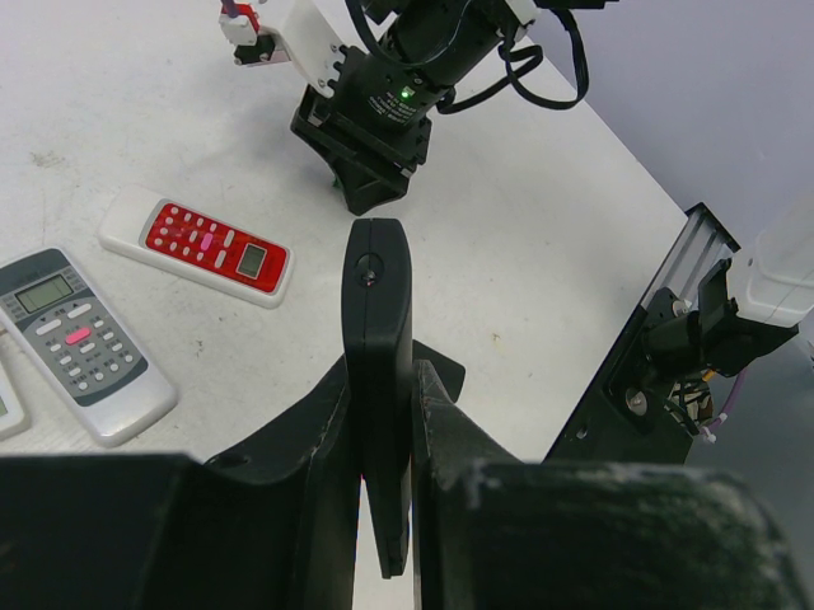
Prompt: Quick check: width of the red-faced white remote?
Response: 5.1 cm

Prompt: Need depth of the white remote control at column 57, row 317 from the camera.
Response: 30.7 cm

Prompt: Quick question, how long is the red-faced white remote?
Response: 13.1 cm

Prompt: How far are the white remote control at column 57, row 317 and the red-faced white remote at column 148, row 228 from each other?
Response: 8.4 cm

